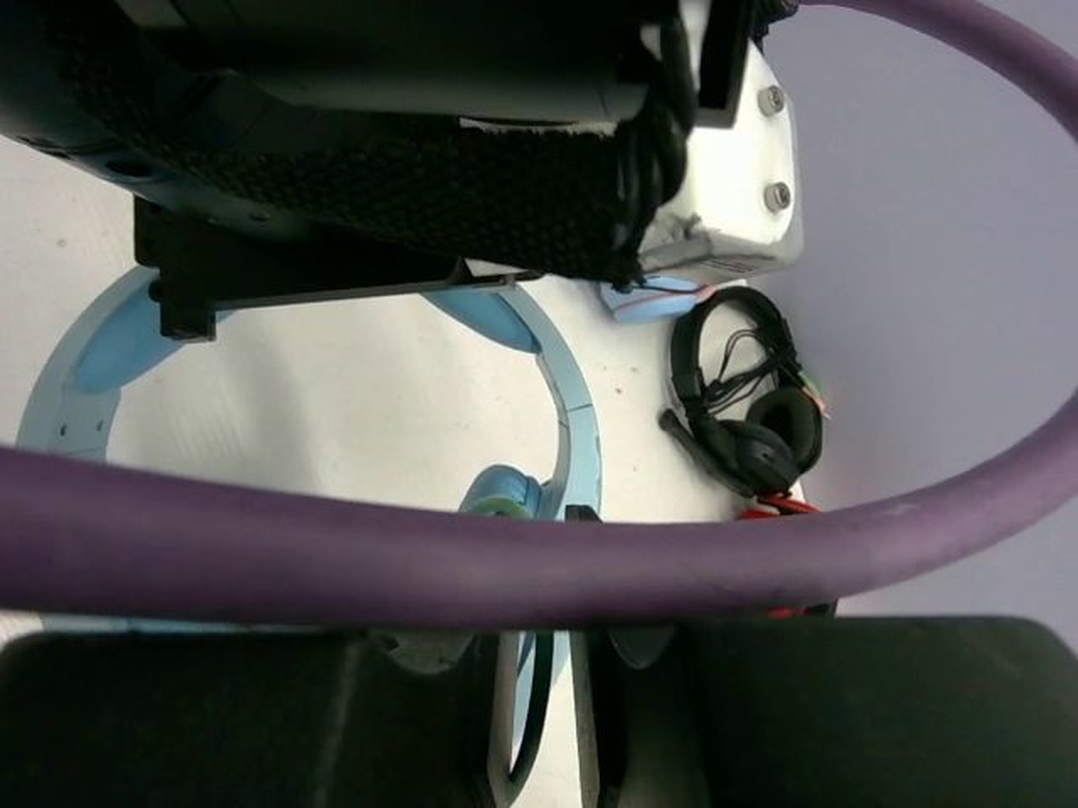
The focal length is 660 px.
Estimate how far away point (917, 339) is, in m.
0.569
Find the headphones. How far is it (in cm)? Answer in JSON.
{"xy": [758, 455], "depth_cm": 58.3}
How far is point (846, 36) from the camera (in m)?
0.527
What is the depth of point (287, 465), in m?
0.414
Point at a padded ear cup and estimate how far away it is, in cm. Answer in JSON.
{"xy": [784, 411], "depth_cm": 63.8}
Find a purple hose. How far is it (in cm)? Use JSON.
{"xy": [383, 579], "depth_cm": 5.2}
